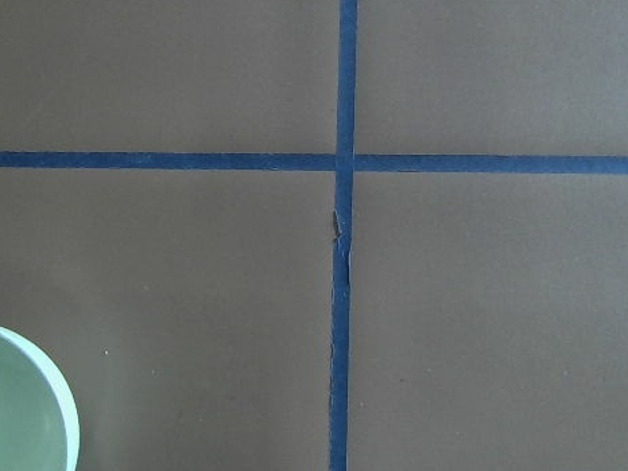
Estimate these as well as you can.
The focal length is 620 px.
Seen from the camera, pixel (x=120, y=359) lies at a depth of thirty-seven centimetres.
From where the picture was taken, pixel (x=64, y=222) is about thirty-seven centimetres away.
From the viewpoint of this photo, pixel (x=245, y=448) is thirty-six centimetres away.
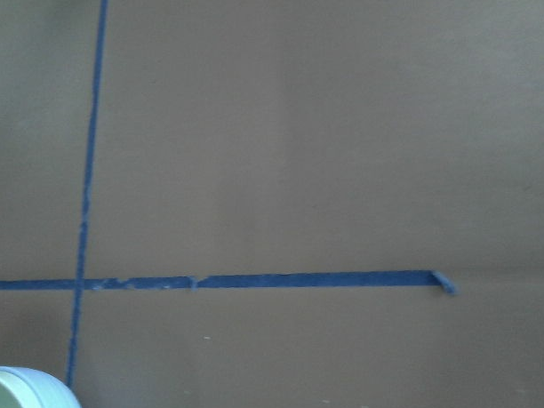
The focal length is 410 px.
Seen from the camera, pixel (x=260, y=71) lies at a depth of thirty-five centimetres.
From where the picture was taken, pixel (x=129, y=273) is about thirty-six centimetres away.
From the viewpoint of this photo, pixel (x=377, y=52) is thirty-one centimetres away.
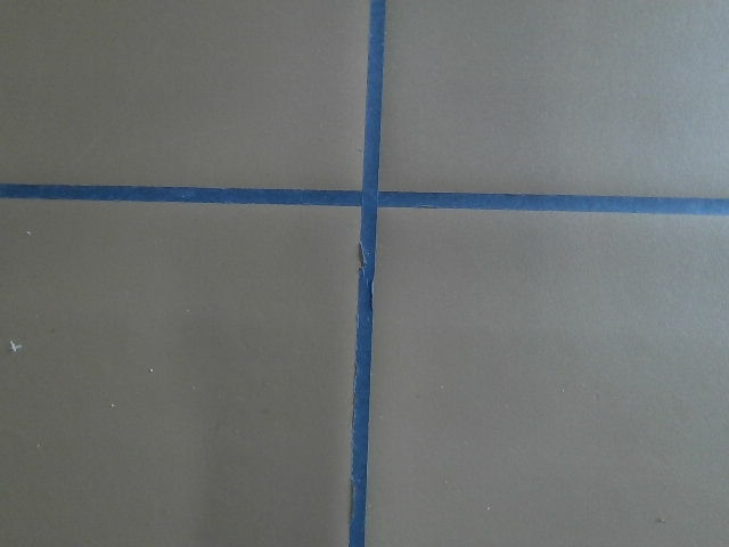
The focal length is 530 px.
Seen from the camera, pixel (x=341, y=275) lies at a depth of thirty-four centimetres.
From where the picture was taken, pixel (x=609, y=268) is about thirty-three centimetres away.
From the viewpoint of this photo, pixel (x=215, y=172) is thirty-five centimetres away.
